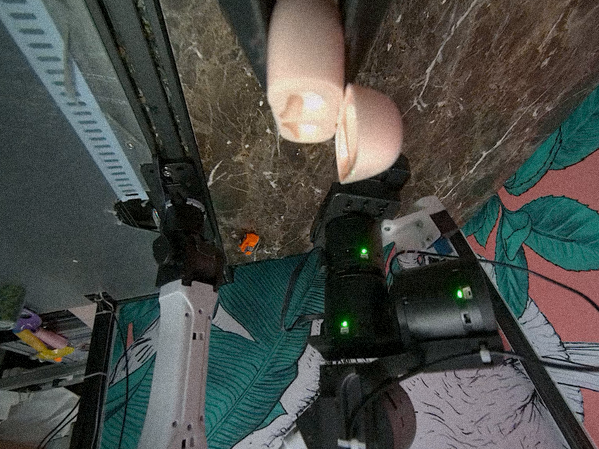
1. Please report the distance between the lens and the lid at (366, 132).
7.1 cm
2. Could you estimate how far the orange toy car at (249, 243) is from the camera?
56.3 cm
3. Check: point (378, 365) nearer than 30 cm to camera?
Yes
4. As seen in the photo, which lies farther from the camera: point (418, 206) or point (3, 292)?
Point (3, 292)
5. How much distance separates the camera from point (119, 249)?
51.4 cm
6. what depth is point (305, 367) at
62.3 cm
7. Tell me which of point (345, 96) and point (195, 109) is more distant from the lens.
Point (195, 109)
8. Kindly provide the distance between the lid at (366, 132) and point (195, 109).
33.0 cm
